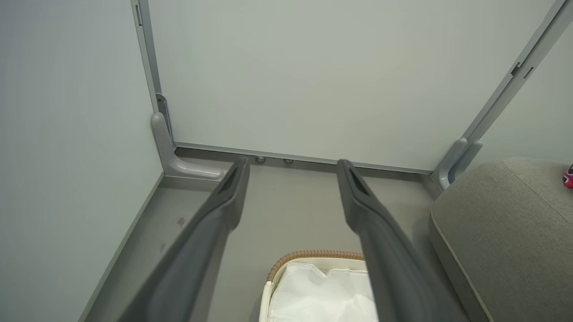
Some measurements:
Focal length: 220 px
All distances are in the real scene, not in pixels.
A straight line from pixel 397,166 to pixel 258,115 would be 0.540 m long.
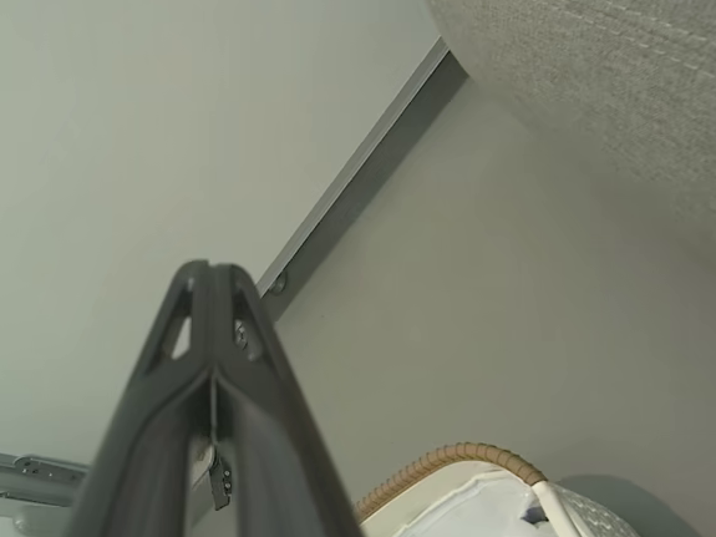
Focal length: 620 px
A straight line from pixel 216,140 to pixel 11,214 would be 0.245 m long.
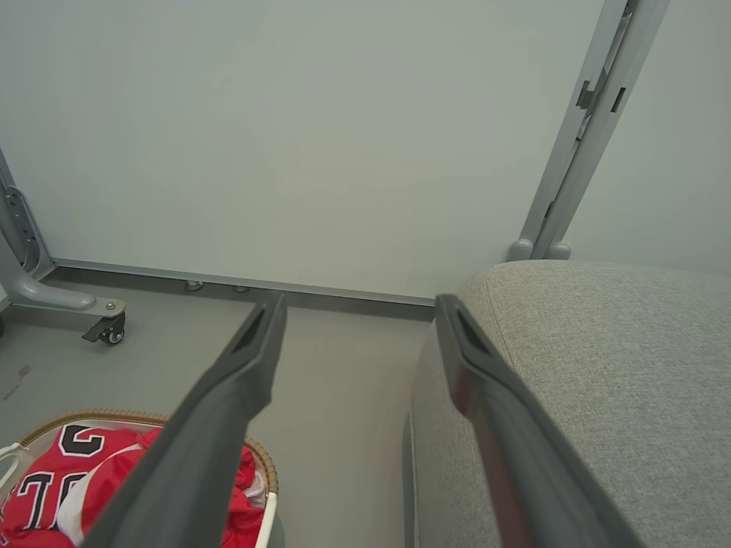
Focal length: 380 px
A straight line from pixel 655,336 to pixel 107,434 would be 0.535 m long.
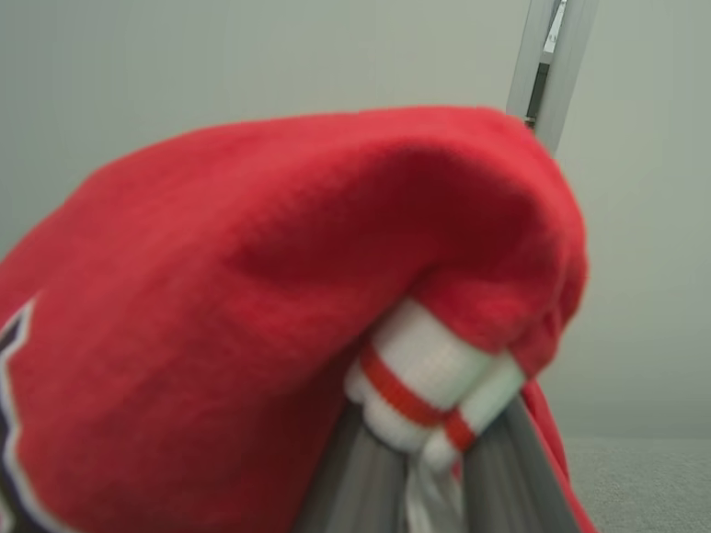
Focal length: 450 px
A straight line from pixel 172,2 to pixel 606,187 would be 0.607 m long.
